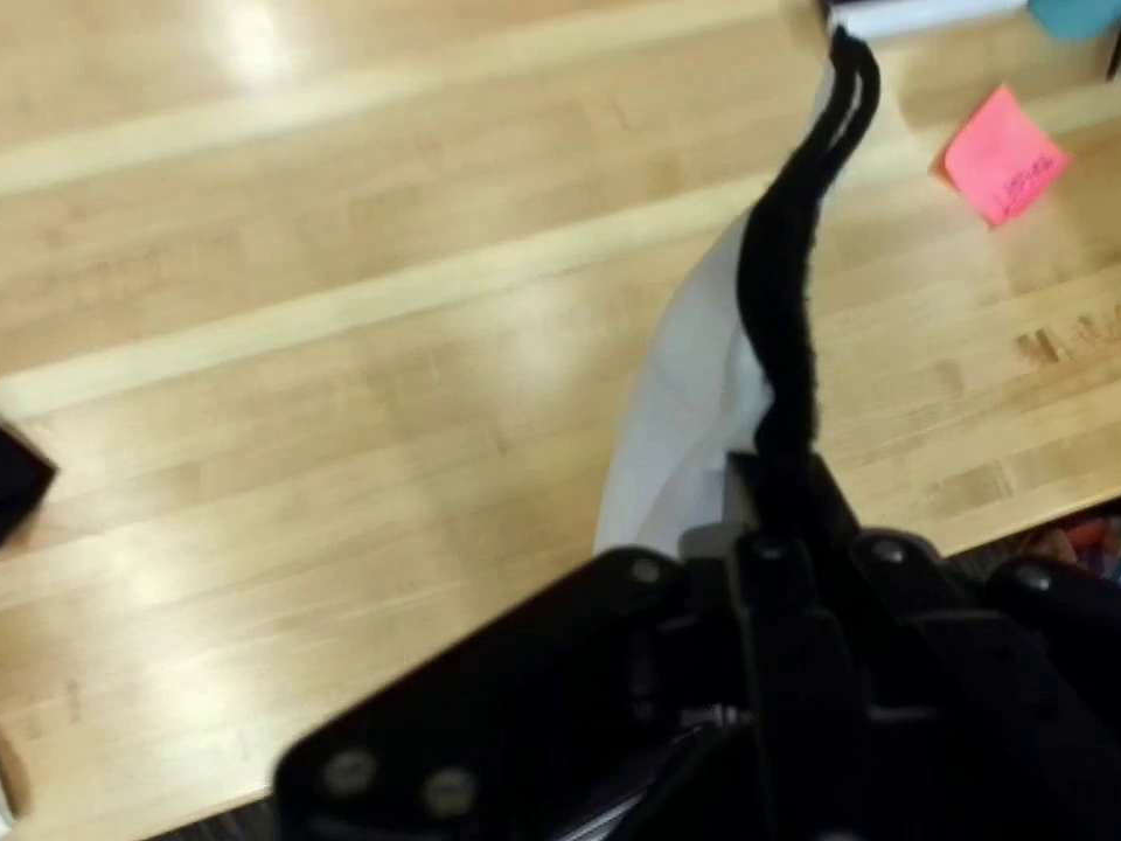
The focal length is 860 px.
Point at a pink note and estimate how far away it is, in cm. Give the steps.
Position in the image: (1004, 159)
Edge pixels: (967, 124), (1038, 195)
Apparent span = √((1038 − 967)² + (195 − 124)²) = 100 px
True span ≈ 7.3 cm
Distance = focal length × true span ÷ apparent span = 860 × 7.3 ÷ 100 = 62.8 cm
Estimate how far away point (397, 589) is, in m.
0.54
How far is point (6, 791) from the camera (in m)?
0.49
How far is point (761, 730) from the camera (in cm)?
8.2
